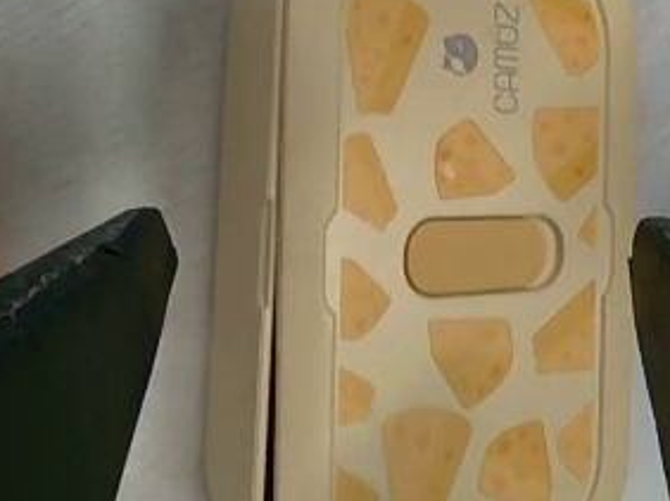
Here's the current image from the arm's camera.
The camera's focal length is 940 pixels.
> Depth of pixel <136, 345> from the viewer? Use mm. No need to be exact.
143
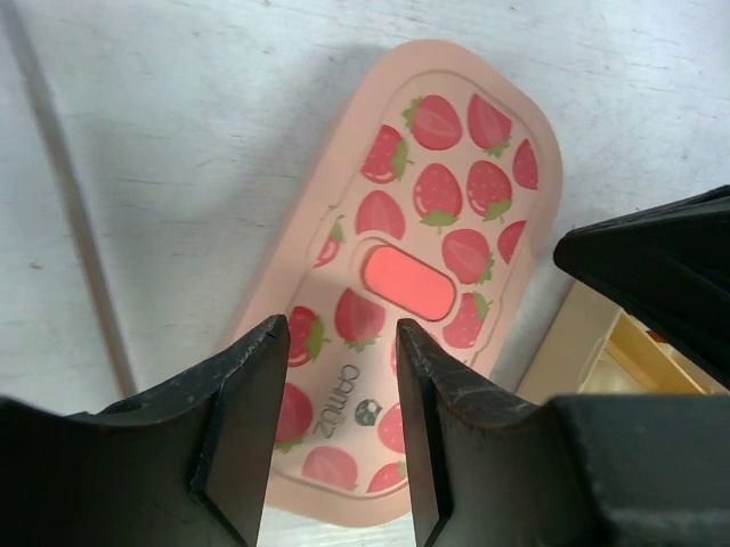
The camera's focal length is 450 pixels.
> Depth of pixel <193, 153> from the viewer? Use mm. No need to be exact.
189
